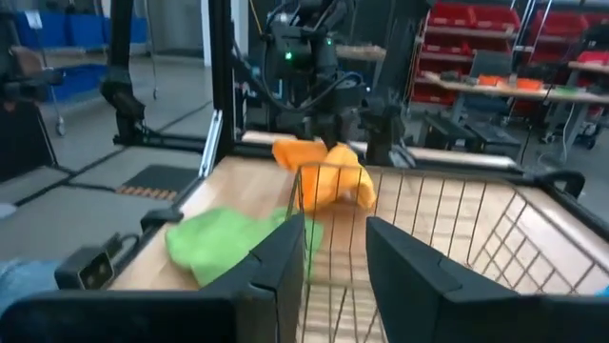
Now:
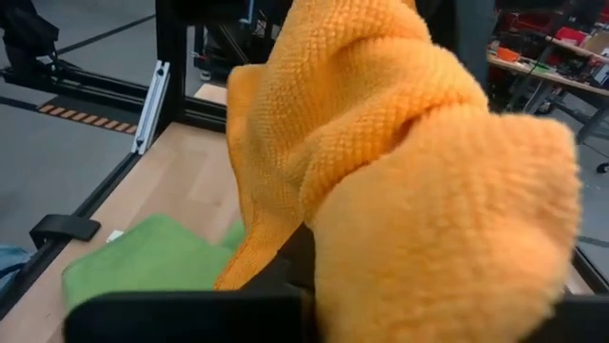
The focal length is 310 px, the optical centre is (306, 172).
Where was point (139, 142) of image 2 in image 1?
[204, 168]
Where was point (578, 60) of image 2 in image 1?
[607, 78]
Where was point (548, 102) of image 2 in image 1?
[594, 124]
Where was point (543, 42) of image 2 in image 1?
[566, 68]
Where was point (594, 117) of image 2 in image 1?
out of view
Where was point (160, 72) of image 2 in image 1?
[216, 119]
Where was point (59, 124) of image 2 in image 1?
[131, 200]
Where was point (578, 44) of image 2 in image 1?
[604, 63]
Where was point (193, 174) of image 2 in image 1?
[244, 185]
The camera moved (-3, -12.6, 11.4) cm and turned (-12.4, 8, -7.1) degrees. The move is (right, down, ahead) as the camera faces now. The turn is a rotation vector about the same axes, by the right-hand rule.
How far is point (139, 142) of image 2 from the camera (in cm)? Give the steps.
In image 1: (204, 168)
Lens distortion: small
With the camera's turn undone = (204, 168) rotated by (12.4, -8, 7.1) degrees = (155, 81)
Parallax in y = 81 − 142 = -61 px
Pixels from centre = 81 − 172 = -91 px
Depth = (focal length × move down − pixels from centre × move ahead) ÷ parallax = (310 × (-12.6) − (-91) × 11.4) ÷ (-61) = (-3906 − (-1037.4)) ÷ (-61) = -2868.6 ÷ (-61) = 47.0 cm
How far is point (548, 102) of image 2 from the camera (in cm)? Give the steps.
In image 1: (594, 124)
Lens distortion: small
With the camera's turn undone = (594, 124) rotated by (12.4, -8, 7.1) degrees = (539, 93)
Parallax in x = 539 − 548 = -9 px, too small to triangulate
Estimated depth ≈ 333.9 cm
